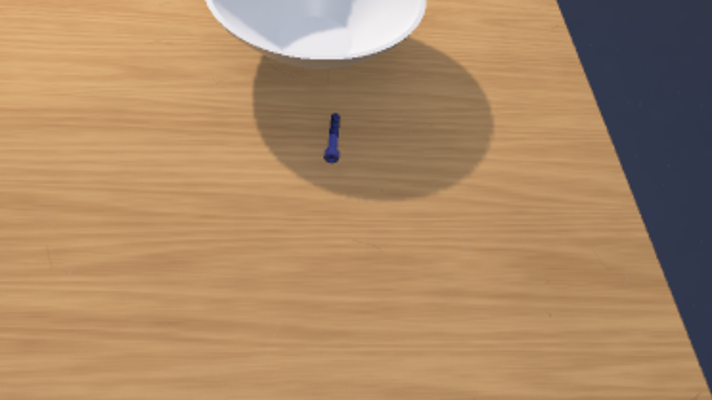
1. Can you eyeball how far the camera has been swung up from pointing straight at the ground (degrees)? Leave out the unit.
38
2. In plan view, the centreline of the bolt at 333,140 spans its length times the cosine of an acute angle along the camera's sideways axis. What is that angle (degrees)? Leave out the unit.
87
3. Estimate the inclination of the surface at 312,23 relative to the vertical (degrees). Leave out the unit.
87
